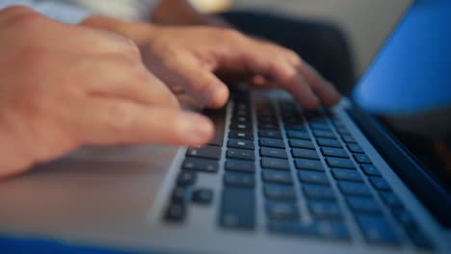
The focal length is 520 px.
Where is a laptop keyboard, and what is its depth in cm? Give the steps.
Pixel: (291, 179)
Opposite edges: (187, 150), (428, 239)
Size in pixels = √((428 - 187)² + (239 - 150)²) = 257 px
Actual size ≈ 11.3 cm
Depth = focal length · actual size / size in pixels = 520 · 11.3 / 257 = 22.9 cm
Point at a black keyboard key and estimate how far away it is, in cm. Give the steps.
Pixel: (312, 229)
Opposite edges: (269, 226), (348, 231)
Size in pixels = √((348 - 269)² + (231 - 226)²) = 79 px
Actual size ≈ 3.0 cm
Depth = focal length · actual size / size in pixels = 520 · 3.0 / 79 = 19.7 cm
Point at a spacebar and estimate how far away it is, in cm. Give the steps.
Pixel: (218, 125)
Opposite edges: (216, 110), (219, 145)
Size in pixels = √((219 - 216)² + (145 - 110)²) = 35 px
Actual size ≈ 2.0 cm
Depth = focal length · actual size / size in pixels = 520 · 2.0 / 35 = 29.7 cm
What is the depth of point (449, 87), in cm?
31.3
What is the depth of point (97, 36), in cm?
22.2
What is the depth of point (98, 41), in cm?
22.0
